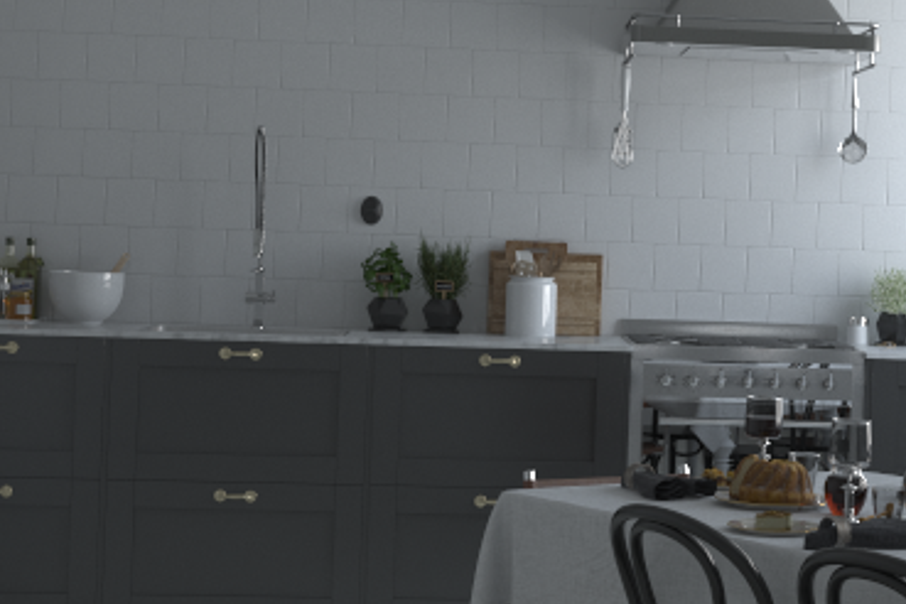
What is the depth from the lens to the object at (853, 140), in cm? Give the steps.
Opposite edges: (858, 68), (842, 160)
Physical span parallel to the image plane ≈ 33.1 cm
Apparent span = √((858 − 842)² + (160 − 68)²) = 93 px
Focal length ≈ 2180 px
Distance from the camera = focal length × physical span ÷ apparent span = 2180 × 33.1 ÷ 93 = 775.9 cm
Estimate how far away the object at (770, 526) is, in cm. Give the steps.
Opposite edges: (726, 523), (816, 526)
Physical span parallel to the image plane ≈ 17.3 cm
Apparent span = √((816 − 726)² + (526 − 523)²) = 90 px
Distance from the camera = focal length × physical span ÷ apparent span = 2180 × 17.3 ÷ 90 = 419.0 cm
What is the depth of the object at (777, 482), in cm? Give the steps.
Opposite edges: (729, 489), (816, 497)
Physical span parallel to the image plane ≈ 18.4 cm
Apparent span = √((816 − 729)² + (497 − 489)²) = 87 px
Distance from the camera = focal length × physical span ÷ apparent span = 2180 × 18.4 ÷ 87 = 461.1 cm
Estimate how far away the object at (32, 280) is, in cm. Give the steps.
Opposite edges: (29, 235), (31, 319)
Physical span parallel to the image plane ≈ 28.9 cm
Apparent span = √((31 − 29)² + (319 − 235)²) = 84 px
Distance from the camera = focal length × physical span ÷ apparent span = 2180 × 28.9 ÷ 84 = 750.0 cm
